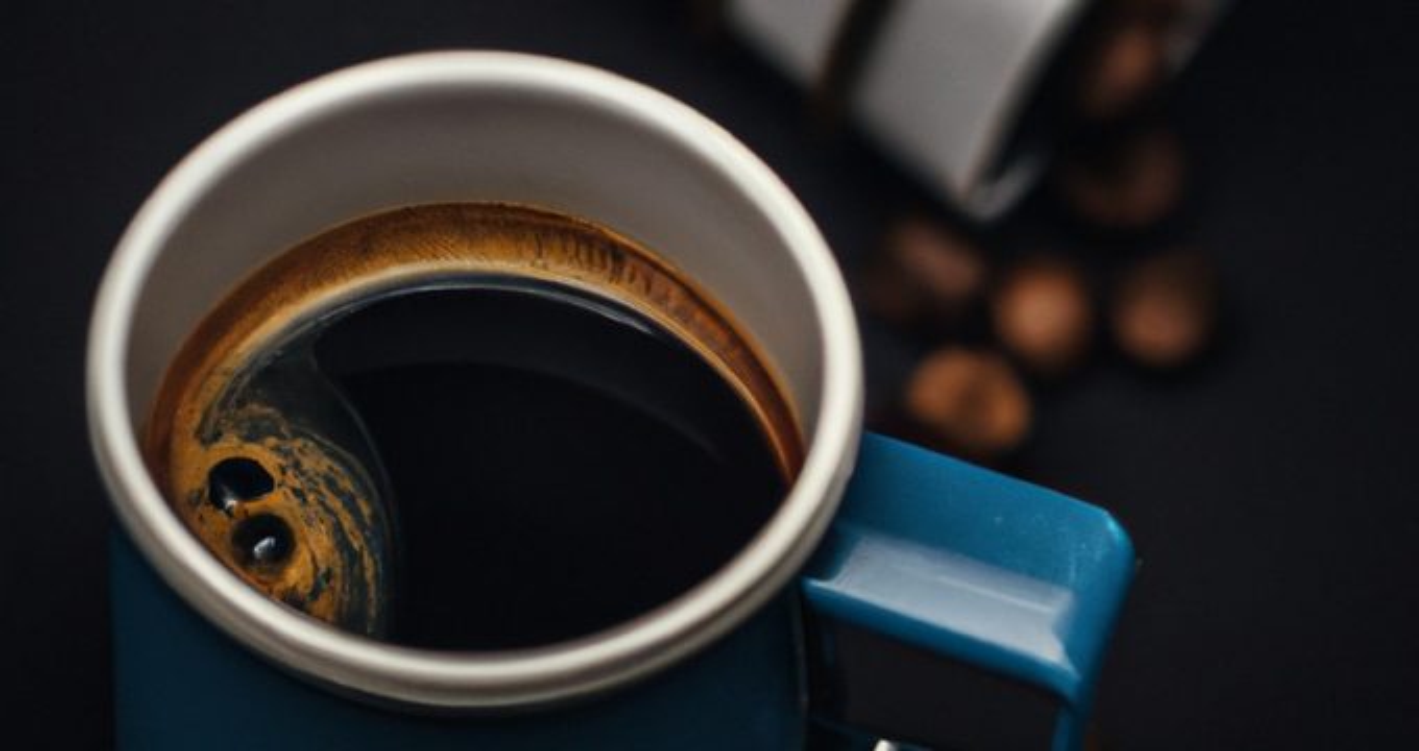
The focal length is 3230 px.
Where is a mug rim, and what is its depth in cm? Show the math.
Pixel: (493, 666)
Edges: (86, 384), (856, 441)
Span in pixels = √((856 - 86)² + (441 - 384)²) = 772 px
Real span ≈ 6.6 cm
Distance from the camera = focal length × real span / span in pixels = 3230 × 6.6 / 772 = 27.6 cm
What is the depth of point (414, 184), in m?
0.315
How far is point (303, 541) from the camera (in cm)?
31.7
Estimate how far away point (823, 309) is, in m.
0.289
